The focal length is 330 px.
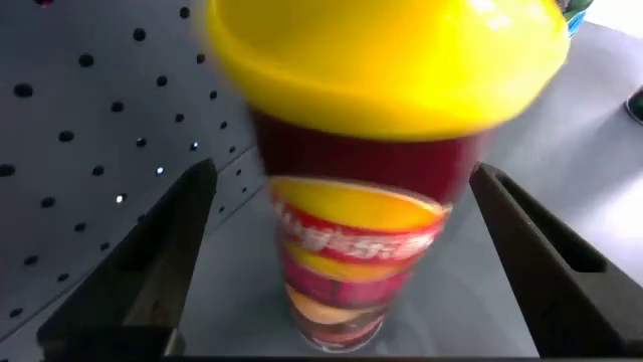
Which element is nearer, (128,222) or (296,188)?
(296,188)

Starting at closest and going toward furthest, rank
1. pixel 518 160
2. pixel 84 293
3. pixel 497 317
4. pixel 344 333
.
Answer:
pixel 84 293
pixel 344 333
pixel 497 317
pixel 518 160

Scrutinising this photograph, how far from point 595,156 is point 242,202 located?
33.0 cm

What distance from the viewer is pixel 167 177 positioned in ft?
0.752

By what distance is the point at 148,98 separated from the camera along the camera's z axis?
19.5cm

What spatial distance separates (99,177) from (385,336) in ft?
0.679

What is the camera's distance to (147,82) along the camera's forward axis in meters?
0.191

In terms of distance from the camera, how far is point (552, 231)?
8.9cm

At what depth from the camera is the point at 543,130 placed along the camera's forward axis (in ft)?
1.077

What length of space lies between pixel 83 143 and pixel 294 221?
15.4 centimetres

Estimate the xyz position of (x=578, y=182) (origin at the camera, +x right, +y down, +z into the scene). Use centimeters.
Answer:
(22.7, -0.4, 28.7)

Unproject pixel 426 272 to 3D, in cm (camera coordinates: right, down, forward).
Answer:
(7.9, 6.4, 24.4)

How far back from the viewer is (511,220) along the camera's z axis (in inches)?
3.87

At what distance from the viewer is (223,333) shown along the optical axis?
22.7cm

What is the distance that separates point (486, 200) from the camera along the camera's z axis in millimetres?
114

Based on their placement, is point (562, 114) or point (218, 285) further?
point (562, 114)

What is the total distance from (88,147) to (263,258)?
14.0 centimetres
